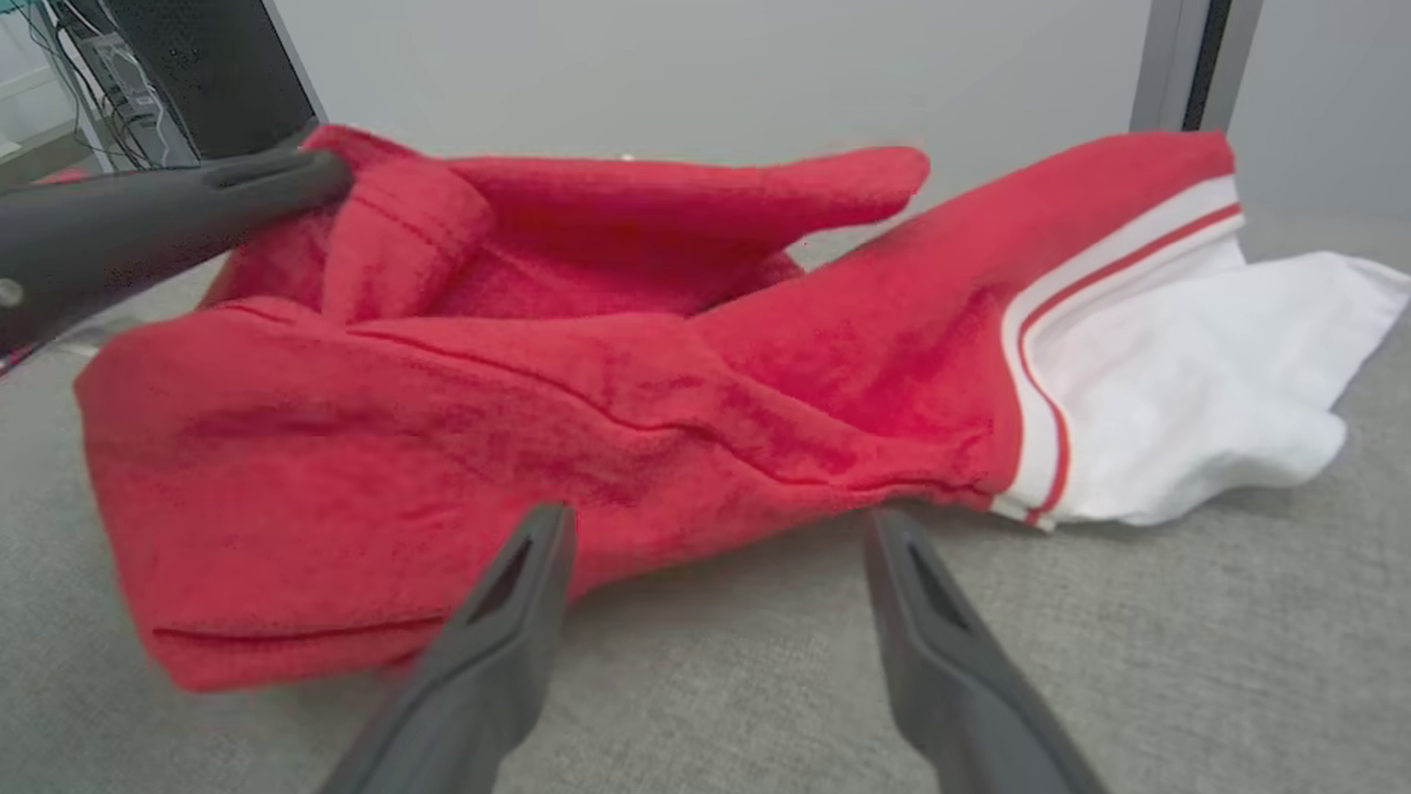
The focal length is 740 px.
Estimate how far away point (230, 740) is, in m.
0.166
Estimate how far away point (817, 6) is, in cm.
58.5
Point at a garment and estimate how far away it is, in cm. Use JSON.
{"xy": [551, 393], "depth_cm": 14.1}
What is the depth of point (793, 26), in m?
0.602
